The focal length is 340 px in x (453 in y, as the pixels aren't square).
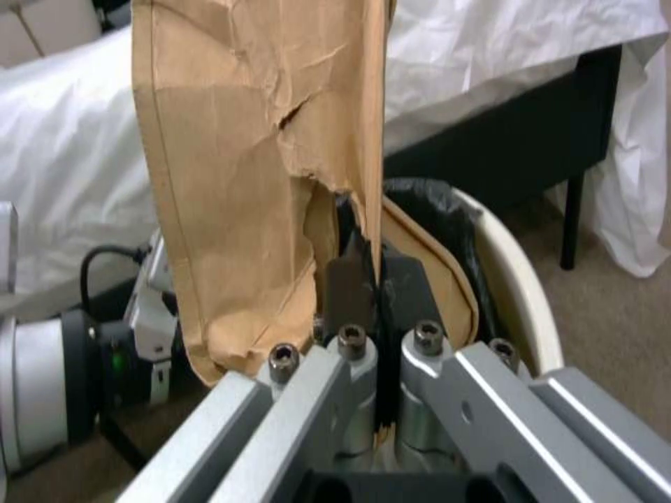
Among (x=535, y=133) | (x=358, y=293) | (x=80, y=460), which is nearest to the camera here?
(x=358, y=293)

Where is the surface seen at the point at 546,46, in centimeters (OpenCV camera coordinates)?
(29.7, -22.1, 47.9)

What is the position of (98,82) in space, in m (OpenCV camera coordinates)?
(-0.317, -0.170, 0.448)

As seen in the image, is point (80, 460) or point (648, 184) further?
point (80, 460)

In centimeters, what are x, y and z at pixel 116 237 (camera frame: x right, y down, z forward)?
(-30.6, -1.7, 46.9)

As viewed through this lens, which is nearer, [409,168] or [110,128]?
[110,128]

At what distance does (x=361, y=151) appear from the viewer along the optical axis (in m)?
0.12

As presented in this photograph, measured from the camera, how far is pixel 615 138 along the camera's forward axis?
23.11 inches

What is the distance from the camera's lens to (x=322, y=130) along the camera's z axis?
0.13m

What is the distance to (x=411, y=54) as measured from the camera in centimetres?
47.3

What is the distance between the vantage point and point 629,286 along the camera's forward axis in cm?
66.0

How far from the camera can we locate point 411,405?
90 millimetres

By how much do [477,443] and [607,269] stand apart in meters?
0.82

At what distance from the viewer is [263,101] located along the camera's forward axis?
12.6 cm

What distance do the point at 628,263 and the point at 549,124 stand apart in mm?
297

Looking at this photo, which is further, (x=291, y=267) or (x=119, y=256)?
(x=119, y=256)

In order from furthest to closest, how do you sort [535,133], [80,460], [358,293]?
[80,460], [535,133], [358,293]

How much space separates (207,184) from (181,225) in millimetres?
16

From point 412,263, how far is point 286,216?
5.0cm

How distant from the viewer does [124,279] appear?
50.5 centimetres

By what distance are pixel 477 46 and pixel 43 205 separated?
1.967 ft

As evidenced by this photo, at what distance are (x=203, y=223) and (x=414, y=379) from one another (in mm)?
91

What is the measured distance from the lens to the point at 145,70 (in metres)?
0.12
